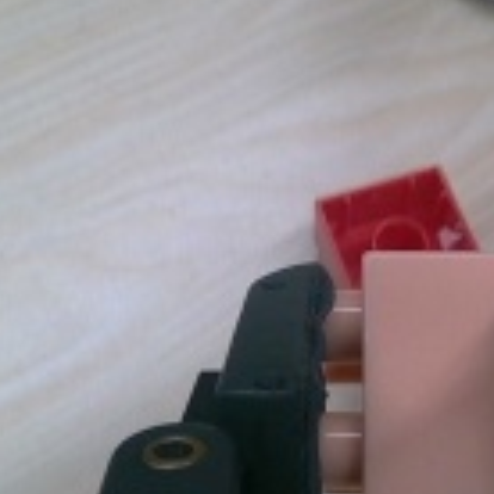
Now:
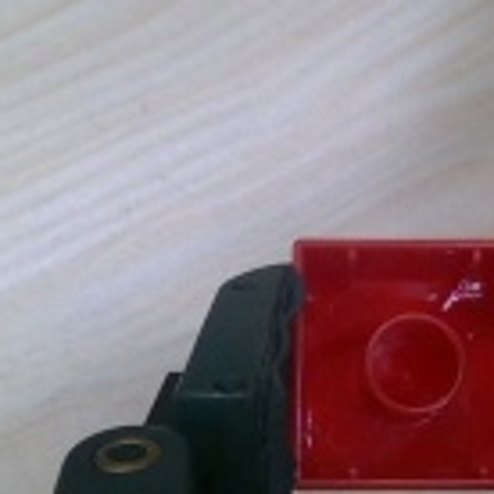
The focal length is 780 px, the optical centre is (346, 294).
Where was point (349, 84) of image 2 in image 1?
[254, 6]
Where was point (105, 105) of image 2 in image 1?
[47, 27]
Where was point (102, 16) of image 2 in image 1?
out of view
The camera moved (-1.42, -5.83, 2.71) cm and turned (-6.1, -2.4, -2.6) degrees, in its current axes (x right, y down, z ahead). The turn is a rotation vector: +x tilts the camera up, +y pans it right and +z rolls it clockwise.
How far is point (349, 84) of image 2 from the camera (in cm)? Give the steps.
Same point in image 1: (254, 6)
Lens distortion: small
Without the rotation = (254, 6) rotated by (6.1, 2.4, 2.6) degrees = (299, -95)
Parallax in y = -95 − 84 = -179 px
Pixels from centre = -95 − 294 = -389 px
Depth = (focal length × move down − pixels from centre × move ahead) / parallax = (780 × (-5.83) − (-389) × 2.71) / (-179) = (-4547.4 − (-1054.19)) / (-179) = -3493.21 / (-179) = 19.5 cm
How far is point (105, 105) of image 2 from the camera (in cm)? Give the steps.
Same point in image 1: (47, 27)
Lens distortion: small
Without the rotation = (47, 27) rotated by (6.1, 2.4, 2.6) degrees = (86, -78)
Parallax in y = -78 − 105 = -183 px
Pixels from centre = -78 − 294 = -372 px
Depth = (focal length × move down − pixels from centre × move ahead) / parallax = (780 × (-5.83) − (-372) × 2.71) / (-183) = (-4547.4 − (-1008.12)) / (-183) = -3539.28 / (-183) = 19.3 cm
